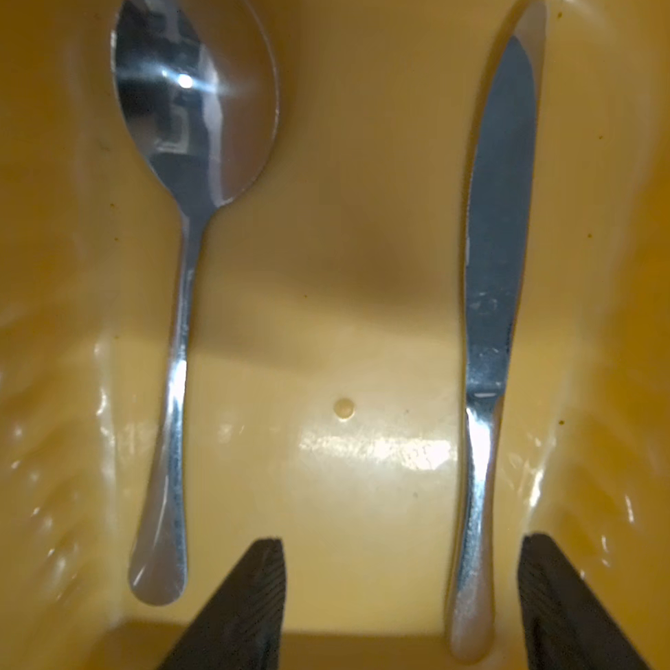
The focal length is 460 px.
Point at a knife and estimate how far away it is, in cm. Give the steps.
Pixel: (492, 296)
Opposite edges: (463, 325), (514, 330)
Span in pixels = sqrt((514 - 463)^2 + (330 - 325)^2) = 51 px
True span ≈ 1.5 cm
Depth = focal length * true span / span in pixels = 460 * 1.5 / 51 = 13.5 cm
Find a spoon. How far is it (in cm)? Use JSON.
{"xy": [190, 183], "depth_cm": 10.9}
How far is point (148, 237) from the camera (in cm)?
11.6
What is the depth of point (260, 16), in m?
0.104
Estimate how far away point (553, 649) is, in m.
0.077
